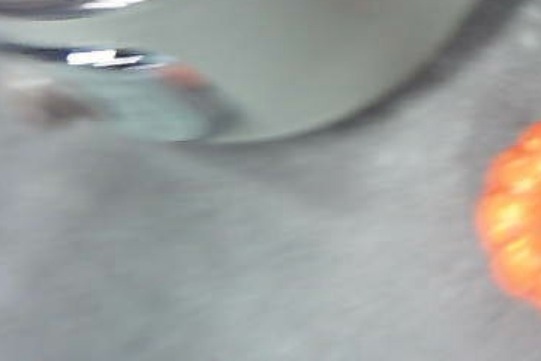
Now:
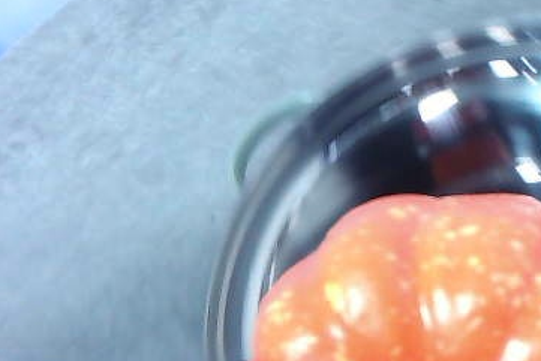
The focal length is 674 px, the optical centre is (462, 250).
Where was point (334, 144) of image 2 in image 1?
out of view
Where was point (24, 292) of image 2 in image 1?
out of view
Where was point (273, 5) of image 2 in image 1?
out of view
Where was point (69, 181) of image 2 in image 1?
out of view
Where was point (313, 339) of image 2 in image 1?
moved
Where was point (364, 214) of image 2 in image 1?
moved
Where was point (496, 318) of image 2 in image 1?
moved
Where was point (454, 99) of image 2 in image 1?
out of view
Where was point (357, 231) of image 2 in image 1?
moved
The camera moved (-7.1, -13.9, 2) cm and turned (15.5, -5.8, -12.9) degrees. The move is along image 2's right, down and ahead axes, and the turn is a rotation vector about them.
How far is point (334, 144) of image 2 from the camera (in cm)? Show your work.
Same point in image 1: out of view, so can't triangulate
Estimated depth ≈ 31.6 cm
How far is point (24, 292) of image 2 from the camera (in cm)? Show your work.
Same point in image 1: out of view, so can't triangulate
Estimated depth ≈ 47.9 cm
